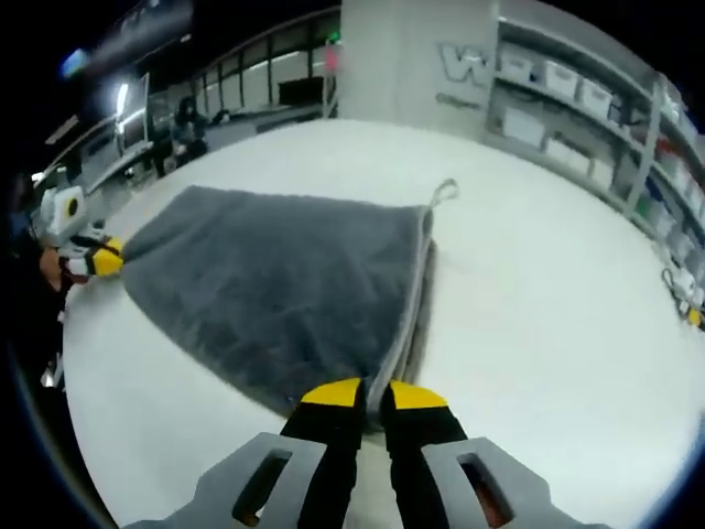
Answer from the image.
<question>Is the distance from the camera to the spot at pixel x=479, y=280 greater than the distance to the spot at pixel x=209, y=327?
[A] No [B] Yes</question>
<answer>[B]</answer>
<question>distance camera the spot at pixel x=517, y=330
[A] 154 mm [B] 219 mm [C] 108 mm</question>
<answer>[A]</answer>
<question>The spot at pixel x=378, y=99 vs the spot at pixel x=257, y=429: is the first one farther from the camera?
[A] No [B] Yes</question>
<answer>[B]</answer>
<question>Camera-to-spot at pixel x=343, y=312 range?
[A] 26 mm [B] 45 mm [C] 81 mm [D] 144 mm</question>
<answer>[D]</answer>
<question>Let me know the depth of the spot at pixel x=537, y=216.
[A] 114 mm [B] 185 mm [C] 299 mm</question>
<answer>[C]</answer>
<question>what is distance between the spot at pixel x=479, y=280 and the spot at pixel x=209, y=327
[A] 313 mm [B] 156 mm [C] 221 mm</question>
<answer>[C]</answer>
